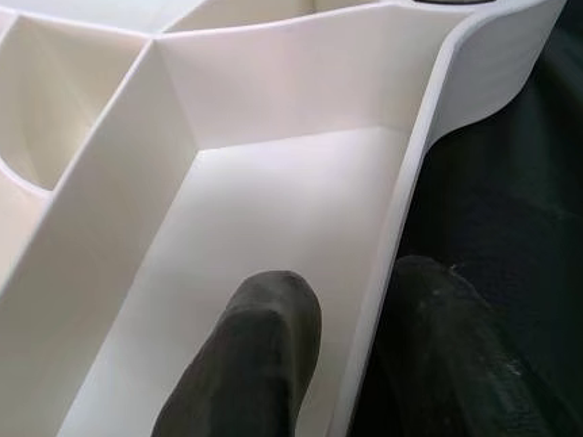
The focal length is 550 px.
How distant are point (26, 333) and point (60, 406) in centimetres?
2.5

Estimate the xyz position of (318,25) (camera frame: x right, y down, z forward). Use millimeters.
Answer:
(5, -39, 112)

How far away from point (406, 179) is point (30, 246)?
0.07 metres

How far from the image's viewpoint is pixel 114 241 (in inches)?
5.09

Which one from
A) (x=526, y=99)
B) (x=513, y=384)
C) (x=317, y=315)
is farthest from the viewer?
(x=526, y=99)

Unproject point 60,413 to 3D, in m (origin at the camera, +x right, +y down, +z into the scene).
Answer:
(-0.052, 0.044, 0.122)

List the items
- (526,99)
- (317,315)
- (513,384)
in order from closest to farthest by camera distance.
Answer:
1. (513,384)
2. (317,315)
3. (526,99)

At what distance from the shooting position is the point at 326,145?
0.495ft

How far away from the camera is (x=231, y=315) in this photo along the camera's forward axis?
75 millimetres

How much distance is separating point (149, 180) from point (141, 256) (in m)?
0.02

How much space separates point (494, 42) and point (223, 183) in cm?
7.6

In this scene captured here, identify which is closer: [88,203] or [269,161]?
[88,203]

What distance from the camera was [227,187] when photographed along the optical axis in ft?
0.50

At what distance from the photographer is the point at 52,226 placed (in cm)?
10.7

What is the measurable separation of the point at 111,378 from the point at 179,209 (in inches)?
1.86

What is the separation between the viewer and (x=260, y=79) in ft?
0.45

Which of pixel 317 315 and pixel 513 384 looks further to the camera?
pixel 317 315

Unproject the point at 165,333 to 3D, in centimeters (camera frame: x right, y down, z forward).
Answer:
(-3.0, 2.7, 13.0)

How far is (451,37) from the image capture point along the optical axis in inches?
4.10

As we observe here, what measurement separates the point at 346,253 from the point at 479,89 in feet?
0.15

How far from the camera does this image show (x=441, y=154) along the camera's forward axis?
137 mm

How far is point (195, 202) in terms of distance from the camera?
0.15 metres

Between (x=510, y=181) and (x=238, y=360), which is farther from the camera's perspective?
(x=510, y=181)
